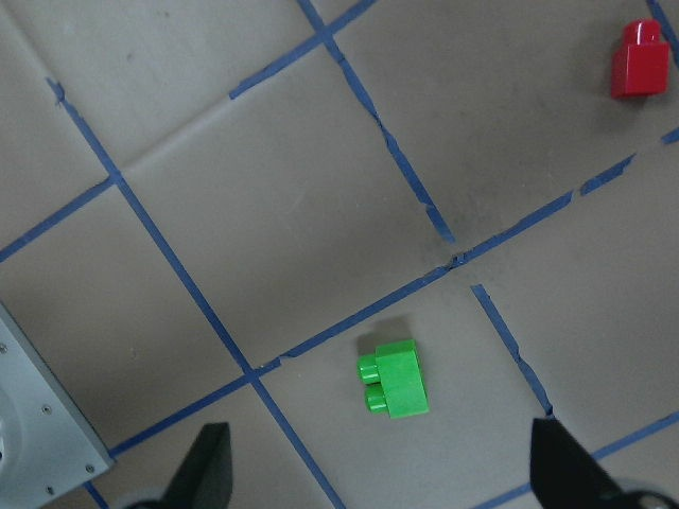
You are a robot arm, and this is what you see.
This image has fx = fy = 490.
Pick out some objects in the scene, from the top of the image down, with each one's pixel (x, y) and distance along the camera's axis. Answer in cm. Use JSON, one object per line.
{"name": "red toy block", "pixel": [640, 67], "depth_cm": 38.2}
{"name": "green toy block", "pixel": [392, 376], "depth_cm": 45.2}
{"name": "gray metal plate", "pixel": [48, 449], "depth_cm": 52.9}

